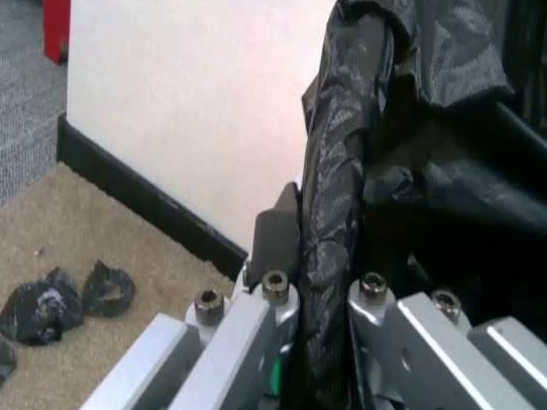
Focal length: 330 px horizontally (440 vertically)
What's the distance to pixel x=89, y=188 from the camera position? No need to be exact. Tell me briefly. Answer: 51 cm.
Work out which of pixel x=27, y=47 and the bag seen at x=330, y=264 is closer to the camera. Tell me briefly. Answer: the bag seen at x=330, y=264
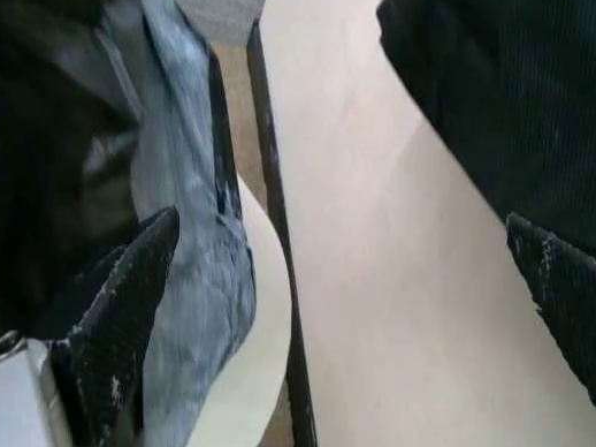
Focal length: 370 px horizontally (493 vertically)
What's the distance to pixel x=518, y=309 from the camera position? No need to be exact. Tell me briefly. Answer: 23 cm.
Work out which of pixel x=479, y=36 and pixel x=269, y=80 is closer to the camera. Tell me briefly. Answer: pixel x=479, y=36
